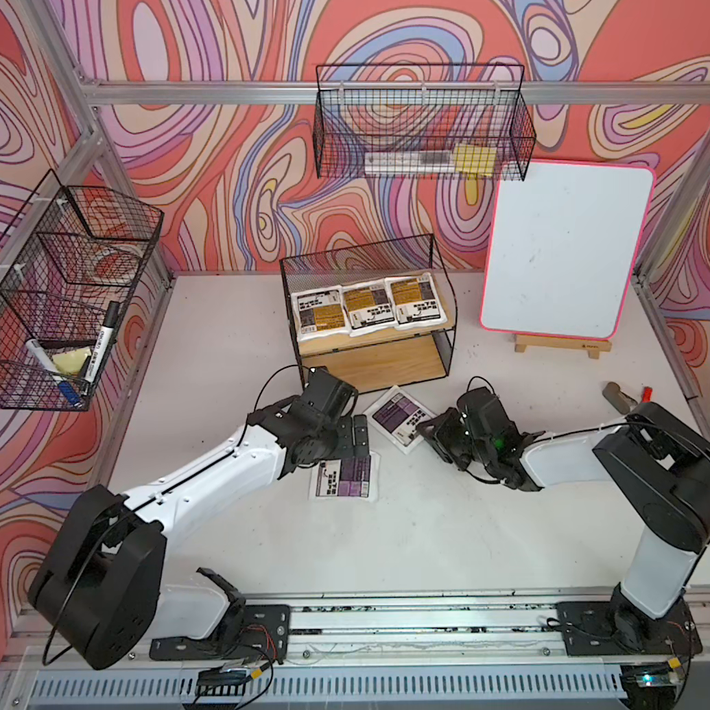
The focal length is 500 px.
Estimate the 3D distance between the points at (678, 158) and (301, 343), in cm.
85.4
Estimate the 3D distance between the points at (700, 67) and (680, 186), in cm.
25.3
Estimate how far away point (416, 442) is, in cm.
93.5
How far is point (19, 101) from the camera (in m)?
0.780
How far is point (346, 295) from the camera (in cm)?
94.4
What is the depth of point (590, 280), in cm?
101.0
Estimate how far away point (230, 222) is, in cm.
115.8
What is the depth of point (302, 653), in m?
0.732
